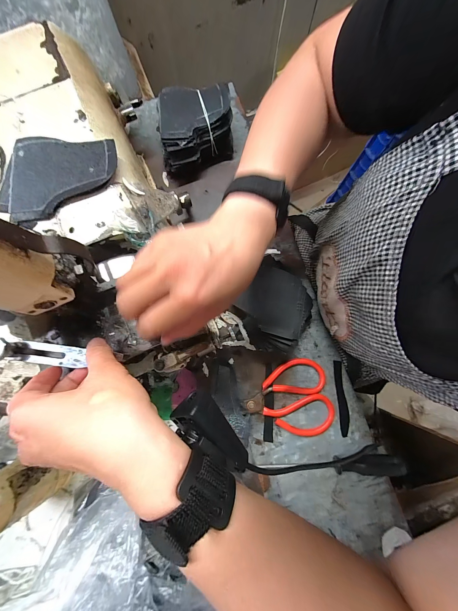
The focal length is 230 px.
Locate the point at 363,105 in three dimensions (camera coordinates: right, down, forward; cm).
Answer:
(11.9, -17.6, 20.0)

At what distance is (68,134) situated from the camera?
0.264 m

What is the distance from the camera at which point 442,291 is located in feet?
0.523

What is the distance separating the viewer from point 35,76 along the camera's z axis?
0.277 m

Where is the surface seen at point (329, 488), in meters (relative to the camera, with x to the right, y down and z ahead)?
(0.142, 0.258, 0.320)

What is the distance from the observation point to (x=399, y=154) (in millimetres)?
186

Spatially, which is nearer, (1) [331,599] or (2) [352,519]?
(1) [331,599]

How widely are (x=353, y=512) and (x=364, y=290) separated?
1.035 feet

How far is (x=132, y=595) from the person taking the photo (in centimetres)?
19.4

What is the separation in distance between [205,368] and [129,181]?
0.877ft

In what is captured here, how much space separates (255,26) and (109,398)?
2.681 ft

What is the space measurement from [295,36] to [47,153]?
83.4cm

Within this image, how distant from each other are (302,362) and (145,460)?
27.1 centimetres

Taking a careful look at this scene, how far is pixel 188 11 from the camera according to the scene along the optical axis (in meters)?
0.463

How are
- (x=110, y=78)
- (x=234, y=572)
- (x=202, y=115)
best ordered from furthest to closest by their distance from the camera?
(x=110, y=78) → (x=202, y=115) → (x=234, y=572)

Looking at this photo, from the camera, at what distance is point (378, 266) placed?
0.197 m

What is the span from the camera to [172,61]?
526mm

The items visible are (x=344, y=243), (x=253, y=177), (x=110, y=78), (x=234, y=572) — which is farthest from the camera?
(x=110, y=78)

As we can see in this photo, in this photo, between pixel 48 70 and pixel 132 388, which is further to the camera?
pixel 48 70

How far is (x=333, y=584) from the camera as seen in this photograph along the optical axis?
134mm

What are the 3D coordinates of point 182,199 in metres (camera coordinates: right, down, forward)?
(-0.071, -0.160, 0.344)

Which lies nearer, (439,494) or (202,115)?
(202,115)

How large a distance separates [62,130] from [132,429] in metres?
0.335
